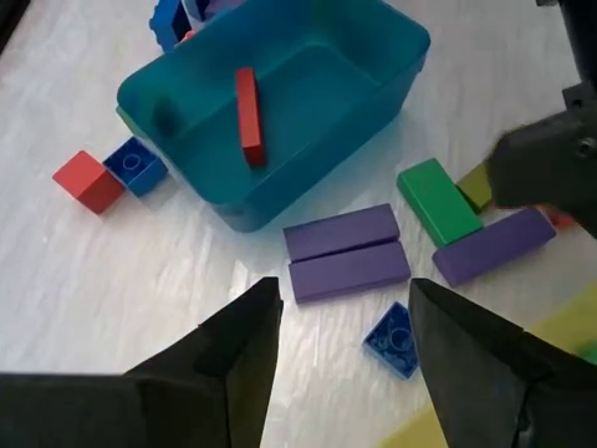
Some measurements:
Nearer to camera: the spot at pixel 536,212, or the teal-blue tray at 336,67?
spot at pixel 536,212
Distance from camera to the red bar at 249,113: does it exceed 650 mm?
no
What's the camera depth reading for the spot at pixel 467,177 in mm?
280
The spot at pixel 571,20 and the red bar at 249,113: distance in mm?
208
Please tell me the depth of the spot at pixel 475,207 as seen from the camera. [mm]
274
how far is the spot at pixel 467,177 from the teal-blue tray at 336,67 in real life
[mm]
146
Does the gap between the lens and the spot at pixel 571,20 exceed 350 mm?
no
